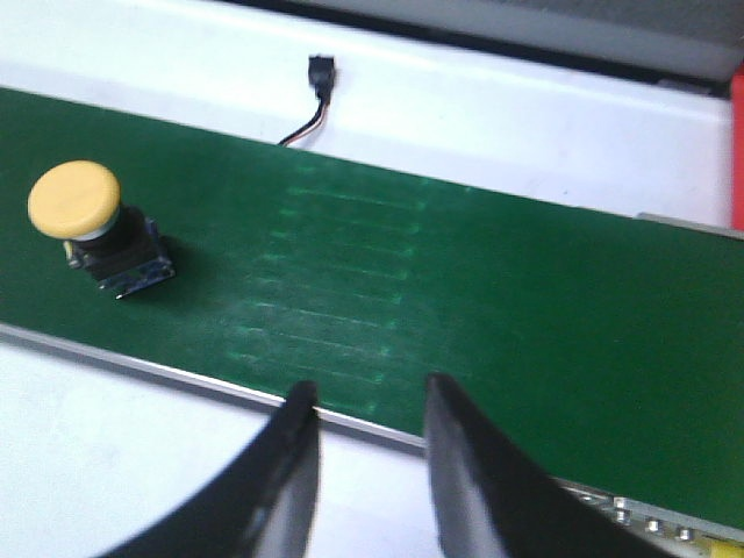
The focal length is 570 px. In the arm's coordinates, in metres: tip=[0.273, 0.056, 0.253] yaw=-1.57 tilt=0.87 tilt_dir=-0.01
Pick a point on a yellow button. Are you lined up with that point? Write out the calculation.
Yellow button: at (73, 200)
Spot straight below the gripper: (381, 527)
Error right in the image ≈ -0.125 m
Error up in the image ≈ 0.113 m
Image right, in the arm's axes = (cos(yaw), sin(yaw)) = (cos(-1.57), sin(-1.57)) = (0.001, -1.000)
Image up, in the arm's axes = (-sin(yaw), cos(yaw)) = (1.000, 0.001)
Move = error right × image right + error up × image up = -0.125 × (0.001, -1.000) + 0.113 × (1.000, 0.001) = (0.113, 0.125) m
Target = tip + move = (0.273, 0.056) + (0.113, 0.125) = (0.386, 0.181) m
Distance to move = √(0.113² + 0.125²) = 0.169 m
Lined up (within 0.02 m)? 0.169 ≥ 0.02, so no
